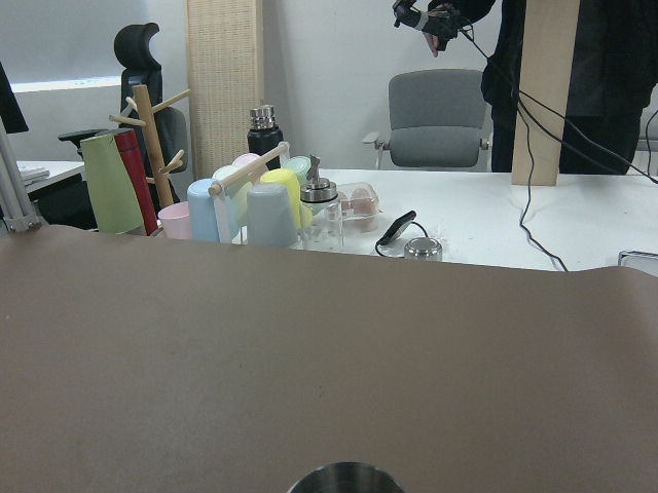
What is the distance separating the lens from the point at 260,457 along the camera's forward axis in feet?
1.085

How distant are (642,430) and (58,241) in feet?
2.431

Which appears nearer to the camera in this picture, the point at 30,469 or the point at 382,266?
the point at 30,469

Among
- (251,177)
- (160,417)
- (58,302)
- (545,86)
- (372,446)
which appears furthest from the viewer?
(545,86)

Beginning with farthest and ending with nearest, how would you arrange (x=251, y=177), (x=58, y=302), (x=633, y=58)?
1. (x=633, y=58)
2. (x=251, y=177)
3. (x=58, y=302)

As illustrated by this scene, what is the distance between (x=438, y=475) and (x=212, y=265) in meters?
0.387

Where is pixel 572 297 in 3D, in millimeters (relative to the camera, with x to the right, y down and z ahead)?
(240, 48, 472)

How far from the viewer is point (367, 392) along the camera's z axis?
1.242 feet

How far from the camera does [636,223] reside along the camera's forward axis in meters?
0.850

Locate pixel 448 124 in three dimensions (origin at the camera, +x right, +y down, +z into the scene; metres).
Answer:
(0.528, -0.552, 2.119)

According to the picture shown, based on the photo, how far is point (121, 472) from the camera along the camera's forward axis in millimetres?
328

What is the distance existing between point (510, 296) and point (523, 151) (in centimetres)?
65.3

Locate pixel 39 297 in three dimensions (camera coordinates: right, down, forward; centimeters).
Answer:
(-34.3, 5.7, 56.4)

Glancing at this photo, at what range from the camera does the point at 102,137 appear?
0.718m

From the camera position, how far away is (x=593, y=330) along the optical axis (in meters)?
0.423

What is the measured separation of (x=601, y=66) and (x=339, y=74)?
136.1 cm

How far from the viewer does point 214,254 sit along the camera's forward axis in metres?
0.629

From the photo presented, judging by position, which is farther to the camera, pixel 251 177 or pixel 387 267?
pixel 251 177

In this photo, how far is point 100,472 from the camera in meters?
0.329

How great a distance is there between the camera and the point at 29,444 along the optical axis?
0.358m

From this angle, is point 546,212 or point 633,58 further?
point 633,58

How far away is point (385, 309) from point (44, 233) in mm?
571

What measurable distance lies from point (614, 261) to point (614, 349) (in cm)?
39.9
